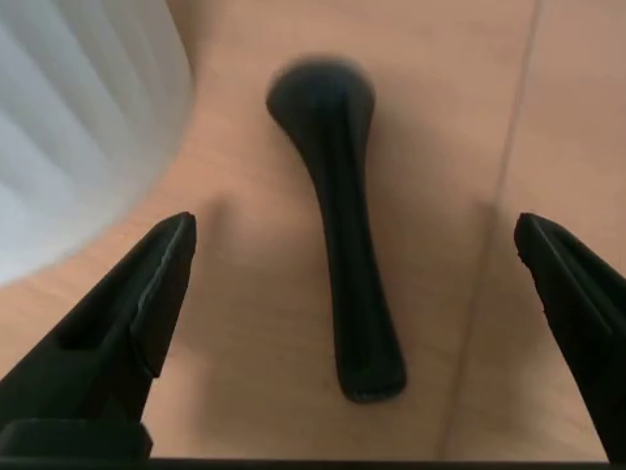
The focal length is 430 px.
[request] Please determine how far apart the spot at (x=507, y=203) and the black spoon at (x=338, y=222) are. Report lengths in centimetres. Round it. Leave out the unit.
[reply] 7
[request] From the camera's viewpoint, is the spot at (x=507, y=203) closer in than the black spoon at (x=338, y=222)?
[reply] nope
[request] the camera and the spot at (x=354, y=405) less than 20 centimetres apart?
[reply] yep
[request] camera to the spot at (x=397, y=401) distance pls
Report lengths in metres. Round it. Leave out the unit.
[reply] 0.13
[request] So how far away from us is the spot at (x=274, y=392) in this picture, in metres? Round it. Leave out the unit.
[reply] 0.13
